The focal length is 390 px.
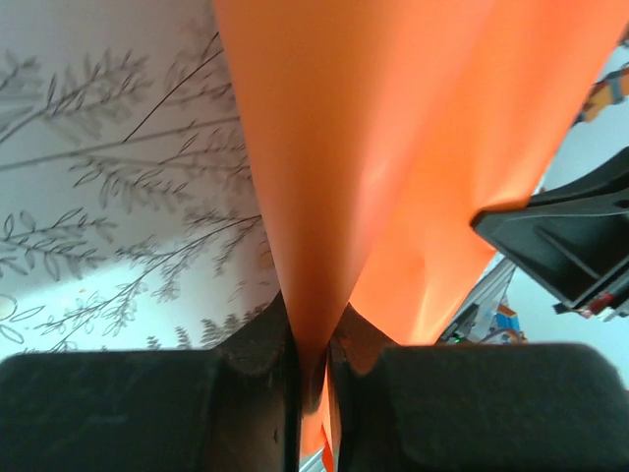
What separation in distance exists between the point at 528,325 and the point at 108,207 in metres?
0.855

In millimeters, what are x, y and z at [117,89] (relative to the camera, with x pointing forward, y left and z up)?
(109, 55, 42)

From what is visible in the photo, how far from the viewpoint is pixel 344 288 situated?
0.105m

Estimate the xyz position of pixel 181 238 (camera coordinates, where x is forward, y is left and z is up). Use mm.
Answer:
(147, 49, -1)

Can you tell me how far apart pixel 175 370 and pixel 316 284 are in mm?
63

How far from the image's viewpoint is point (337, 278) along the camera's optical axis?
0.104 m

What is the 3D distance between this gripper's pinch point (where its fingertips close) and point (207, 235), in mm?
47

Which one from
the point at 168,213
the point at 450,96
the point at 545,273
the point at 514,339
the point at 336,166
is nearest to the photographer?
the point at 336,166

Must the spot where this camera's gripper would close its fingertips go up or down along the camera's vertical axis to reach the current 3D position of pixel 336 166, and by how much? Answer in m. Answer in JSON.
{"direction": "up", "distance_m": 0.039}

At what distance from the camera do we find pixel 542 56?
194mm

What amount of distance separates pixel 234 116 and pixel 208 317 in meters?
0.090

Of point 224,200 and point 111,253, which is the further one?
point 224,200

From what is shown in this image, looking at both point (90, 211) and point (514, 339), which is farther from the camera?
point (514, 339)

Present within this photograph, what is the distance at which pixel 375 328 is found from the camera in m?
0.099

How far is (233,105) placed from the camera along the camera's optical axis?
0.139 meters

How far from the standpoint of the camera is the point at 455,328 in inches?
22.31

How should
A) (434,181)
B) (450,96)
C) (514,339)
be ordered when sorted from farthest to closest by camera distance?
(514,339)
(434,181)
(450,96)

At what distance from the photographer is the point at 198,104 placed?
0.422 ft

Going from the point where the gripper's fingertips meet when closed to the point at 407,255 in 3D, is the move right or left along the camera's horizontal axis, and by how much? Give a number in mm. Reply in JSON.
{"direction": "right", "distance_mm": 51}

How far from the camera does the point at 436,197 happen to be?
202 millimetres

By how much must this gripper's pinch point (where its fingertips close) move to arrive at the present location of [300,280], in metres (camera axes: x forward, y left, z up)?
(-0.049, 0.004, 0.007)

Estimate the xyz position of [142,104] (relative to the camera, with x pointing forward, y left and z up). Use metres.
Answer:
(0.116, 0.051, 0.040)

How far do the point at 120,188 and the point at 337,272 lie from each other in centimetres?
7.4

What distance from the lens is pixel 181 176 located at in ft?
0.445

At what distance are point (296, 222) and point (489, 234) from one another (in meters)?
0.163

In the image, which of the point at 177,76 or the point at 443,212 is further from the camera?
the point at 443,212

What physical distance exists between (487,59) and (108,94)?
0.160 metres
